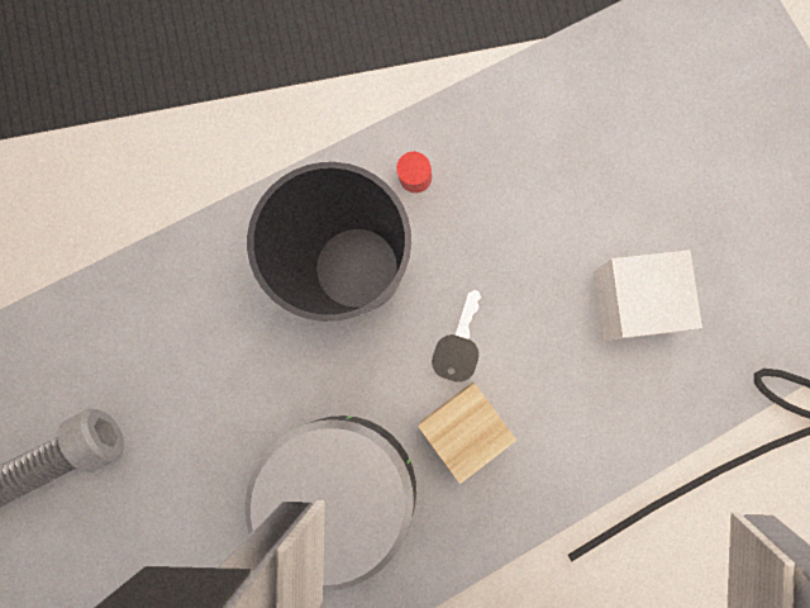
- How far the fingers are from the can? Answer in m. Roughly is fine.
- 0.18 meters
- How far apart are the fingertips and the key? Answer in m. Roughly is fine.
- 0.21 meters
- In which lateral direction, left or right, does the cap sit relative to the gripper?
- Left
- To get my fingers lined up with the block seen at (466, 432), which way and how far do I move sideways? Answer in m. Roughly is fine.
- Left 0.02 meters
